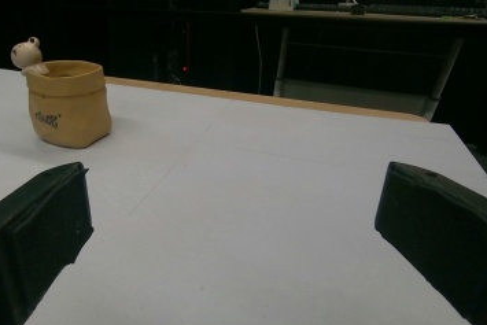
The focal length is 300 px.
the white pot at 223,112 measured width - White pot not found
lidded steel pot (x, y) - Lidded steel pot not found
